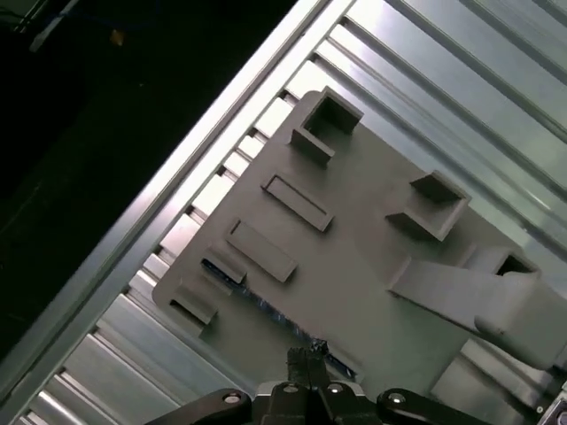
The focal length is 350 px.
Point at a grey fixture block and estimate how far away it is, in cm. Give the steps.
Position in the image: (335, 298)
Edge pixels: (232, 188), (452, 358)
Size in pixels = sqrt((452 - 232)^2 + (358 - 188)^2) = 278 px
Physical size ≈ 21.7 cm
Distance from the camera = focal length * physical size / size in pixels = 350 * 21.7 / 278 = 27.3 cm
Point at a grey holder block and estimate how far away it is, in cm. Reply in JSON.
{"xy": [434, 205], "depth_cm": 26.8}
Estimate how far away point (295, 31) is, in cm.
28.1
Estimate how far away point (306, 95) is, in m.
0.276
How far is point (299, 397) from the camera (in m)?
0.116
